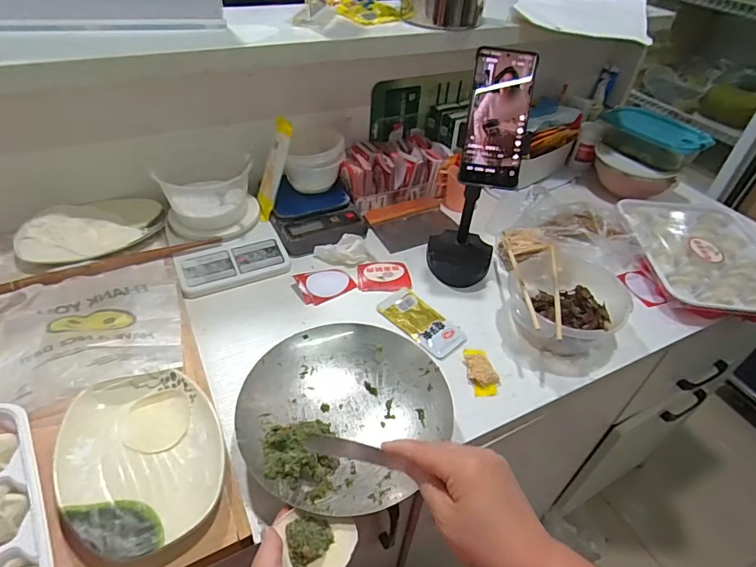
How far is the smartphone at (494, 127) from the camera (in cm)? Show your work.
Edge pixels: (509, 49), (489, 187)
Physical size parallel to the image plane ≈ 16.9 cm
Size in pixels = √((509 − 489)² + (187 − 49)²) = 139 px
Focal length ≈ 460 px
Distance = focal length × physical size ÷ size in pixels = 460 × 16.9 ÷ 139 = 55.9 cm
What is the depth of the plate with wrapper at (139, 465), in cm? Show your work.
Edge pixels: (142, 373), (142, 560)
Physical size parallel to the image plane ≈ 17.8 cm
Size in pixels = 560 − 373 = 187 px
Distance = focal length × physical size ÷ size in pixels = 460 × 17.8 ÷ 187 = 43.8 cm
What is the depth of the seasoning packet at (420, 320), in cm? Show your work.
Edge pixels: (388, 296), (455, 349)
Physical size parallel to the image plane ≈ 11.9 cm
Size in pixels = √((455 − 388)² + (349 − 296)²) = 85 px
Distance = focal length × physical size ÷ size in pixels = 460 × 11.9 ÷ 85 = 64.4 cm
